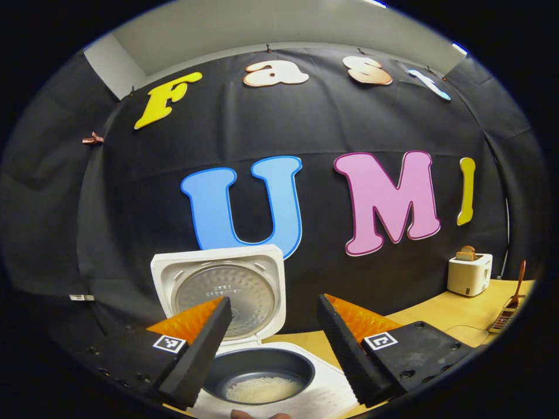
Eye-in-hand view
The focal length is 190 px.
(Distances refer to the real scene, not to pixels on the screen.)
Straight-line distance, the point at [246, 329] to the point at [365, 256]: 36.6 centimeters.
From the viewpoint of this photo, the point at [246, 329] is 28.4 centimeters away.
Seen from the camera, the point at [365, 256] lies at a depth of 46.1 centimeters.
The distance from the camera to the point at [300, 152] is 47.0 centimeters.
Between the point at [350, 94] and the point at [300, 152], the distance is 33.5 centimeters.
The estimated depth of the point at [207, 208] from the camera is 45.7 centimeters.
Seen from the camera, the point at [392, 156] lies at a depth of 45.5 centimeters.
